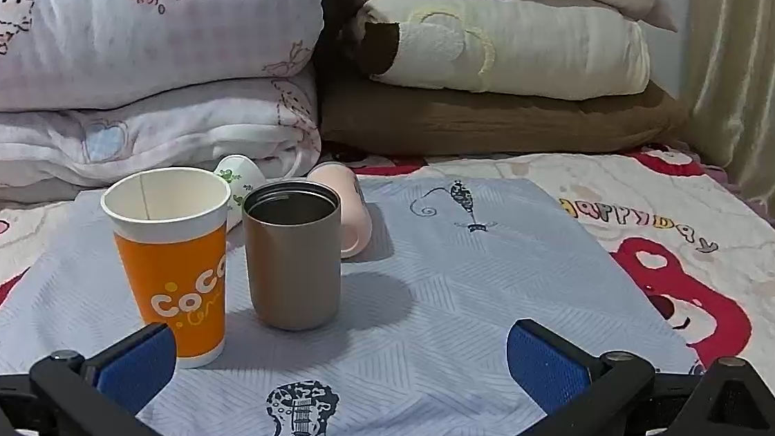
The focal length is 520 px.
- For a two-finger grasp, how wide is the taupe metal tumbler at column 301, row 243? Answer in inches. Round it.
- 3 inches
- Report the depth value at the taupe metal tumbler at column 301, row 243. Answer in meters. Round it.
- 0.36 meters
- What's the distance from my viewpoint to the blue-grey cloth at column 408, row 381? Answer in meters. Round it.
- 0.36 meters
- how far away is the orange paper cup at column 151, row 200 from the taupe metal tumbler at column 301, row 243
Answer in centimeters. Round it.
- 11 centimeters
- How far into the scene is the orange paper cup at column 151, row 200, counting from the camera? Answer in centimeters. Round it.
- 36 centimeters
